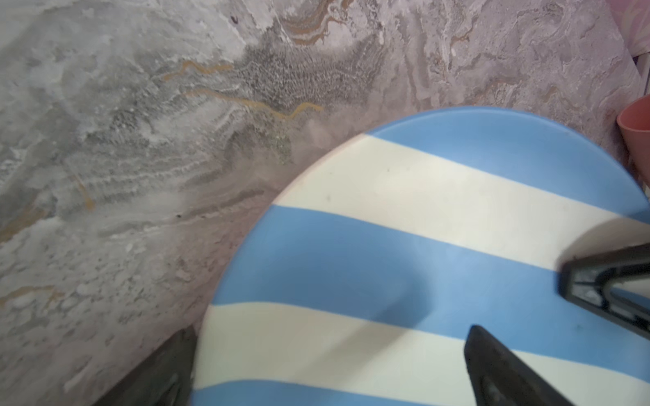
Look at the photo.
farther one between the point at <504, 10> and the point at <496, 375>:
The point at <504, 10>
farther one between the point at <102, 400> and the point at <404, 265>:
The point at <404, 265>
farther one between the point at <130, 400> and the point at <294, 339>:
The point at <294, 339>
sensor-to-point at <74, 284> distance:
3.8 in
estimated 3D distance, the point at <74, 284> to the point at <496, 375>:
5.4 in
dist the point at <294, 339> to the point at <130, 400>:
1.9 in
measured distance the point at <504, 10> to the point at <404, 265>:
9.3 in
